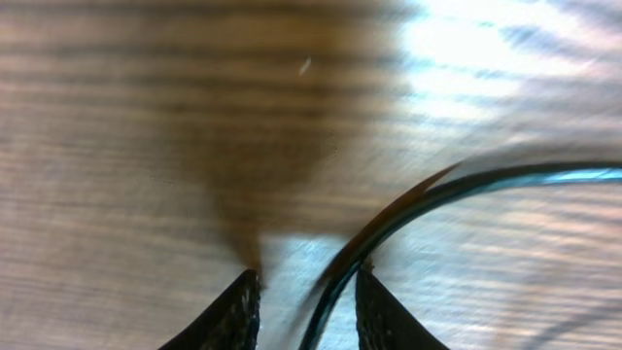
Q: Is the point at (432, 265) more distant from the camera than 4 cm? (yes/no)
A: Yes
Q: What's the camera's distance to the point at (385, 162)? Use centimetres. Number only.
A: 8.0
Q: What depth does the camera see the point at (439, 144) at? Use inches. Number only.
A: 3.0
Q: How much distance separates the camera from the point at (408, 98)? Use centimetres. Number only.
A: 7.3
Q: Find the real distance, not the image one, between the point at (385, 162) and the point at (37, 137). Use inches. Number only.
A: 3.7
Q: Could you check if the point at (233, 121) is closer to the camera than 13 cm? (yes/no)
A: Yes
